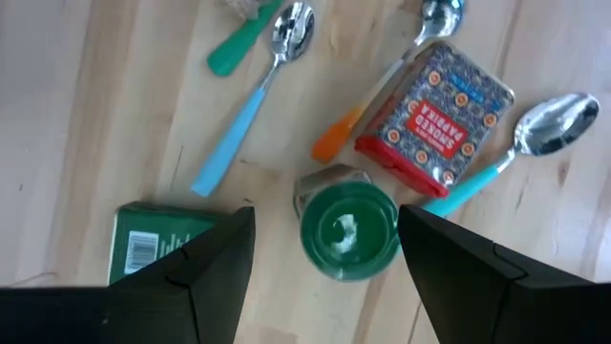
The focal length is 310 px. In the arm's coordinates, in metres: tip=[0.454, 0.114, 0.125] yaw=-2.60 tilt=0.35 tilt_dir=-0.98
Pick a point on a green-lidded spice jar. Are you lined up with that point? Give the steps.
Green-lidded spice jar: pixel (348, 232)
Where the gripper would land: (330, 213)
Error right in the image ≈ 0.008 m
Error up in the image ≈ -0.008 m
Image right, in the arm's axes = (cos(yaw), sin(yaw)) = (cos(-2.60), sin(-2.60)) = (-0.857, -0.516)
Image up, in the arm's axes = (-sin(yaw), cos(yaw)) = (0.516, -0.857)
Move = error right × image right + error up × image up = 0.008 × (-0.857, -0.516) + (-0.008) × (0.516, -0.857) = (-0.011, 0.003) m
Goal = tip + move = (0.454, 0.114) + (-0.011, 0.003) = (0.443, 0.117) m
Length of the move = √((-0.011)² + 0.003²) = 0.011 m
Lined up (within 0.02 m)? 0.011 < 0.02, so yes
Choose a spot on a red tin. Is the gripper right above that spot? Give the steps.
Red tin: pixel (437, 113)
Where the gripper would land: (330, 213)
Error right in the image ≈ 0.071 m
Error up in the image ≈ 0.054 m
Image right, in the arm's axes = (cos(yaw), sin(yaw)) = (cos(-2.60), sin(-2.60)) = (-0.857, -0.516)
Image up, in the arm's axes = (-sin(yaw), cos(yaw)) = (0.516, -0.857)
Move = error right × image right + error up × image up = 0.071 × (-0.857, -0.516) + 0.054 × (0.516, -0.857) = (-0.033, -0.083) m
Goal = tip + move = (0.454, 0.114) + (-0.033, -0.083) = (0.421, 0.031) m
Length of the move = √((-0.033)² + (-0.083)²) = 0.089 m
Lined up (within 0.02 m)? 0.089 ≥ 0.02, so no
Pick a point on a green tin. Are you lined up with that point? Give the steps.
Green tin: pixel (153, 247)
Where the gripper would land: (330, 213)
Error right in the image ≈ -0.114 m
Error up in the image ≈ -0.036 m
Image right, in the arm's axes = (cos(yaw), sin(yaw)) = (cos(-2.60), sin(-2.60)) = (-0.857, -0.516)
Image up, in the arm's axes = (-sin(yaw), cos(yaw)) = (0.516, -0.857)
Move = error right × image right + error up × image up = -0.114 × (-0.857, -0.516) + (-0.036) × (0.516, -0.857) = (0.079, 0.090) m
Goal = tip + move = (0.454, 0.114) + (0.079, 0.090) = (0.533, 0.204) m
Length of the move = √(0.079² + 0.090²) = 0.120 m
Lined up (within 0.02 m)? 0.120 ≥ 0.02, so no
